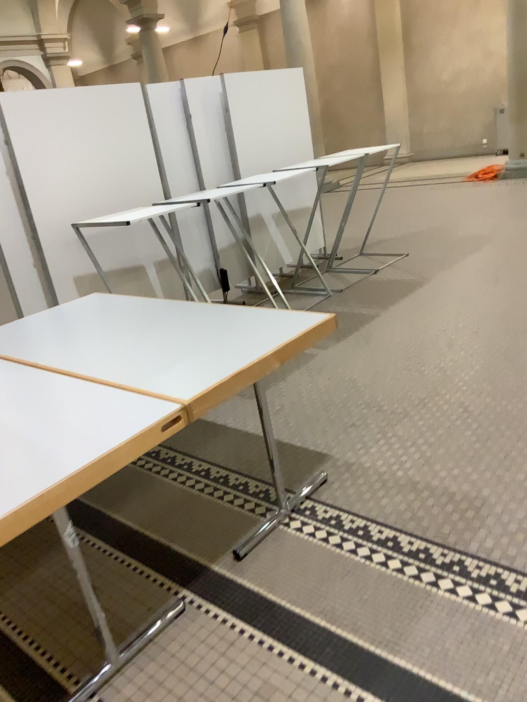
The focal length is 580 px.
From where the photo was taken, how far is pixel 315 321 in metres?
2.31

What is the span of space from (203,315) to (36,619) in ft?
4.34

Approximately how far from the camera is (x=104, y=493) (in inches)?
108

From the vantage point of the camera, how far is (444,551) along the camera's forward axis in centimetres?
204

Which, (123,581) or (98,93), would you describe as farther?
(98,93)

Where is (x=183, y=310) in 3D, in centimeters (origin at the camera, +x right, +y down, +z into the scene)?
(-36, -16, 271)

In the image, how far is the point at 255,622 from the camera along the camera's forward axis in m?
1.88

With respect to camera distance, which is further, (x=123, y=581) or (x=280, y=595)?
(x=123, y=581)

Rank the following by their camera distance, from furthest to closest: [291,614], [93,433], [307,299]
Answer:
[307,299] → [291,614] → [93,433]

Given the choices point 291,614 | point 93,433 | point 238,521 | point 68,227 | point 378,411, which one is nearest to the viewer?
point 93,433

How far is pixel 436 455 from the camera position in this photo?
2.60 metres

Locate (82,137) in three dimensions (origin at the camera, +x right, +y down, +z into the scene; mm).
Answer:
(-1250, -1435, 4062)

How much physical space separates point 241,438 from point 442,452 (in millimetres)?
1019

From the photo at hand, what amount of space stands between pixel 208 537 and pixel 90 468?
910 mm

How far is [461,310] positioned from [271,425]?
1.93 metres

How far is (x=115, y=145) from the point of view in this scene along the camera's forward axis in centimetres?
431

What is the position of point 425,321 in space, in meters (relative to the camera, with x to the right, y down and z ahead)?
(1.16, -0.16, 4.14)

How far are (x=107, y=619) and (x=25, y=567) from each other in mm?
524

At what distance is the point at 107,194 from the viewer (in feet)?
14.1

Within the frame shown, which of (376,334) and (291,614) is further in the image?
(376,334)

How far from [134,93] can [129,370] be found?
3033mm

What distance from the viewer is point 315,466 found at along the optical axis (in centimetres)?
268

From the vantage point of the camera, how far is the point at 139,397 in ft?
6.20
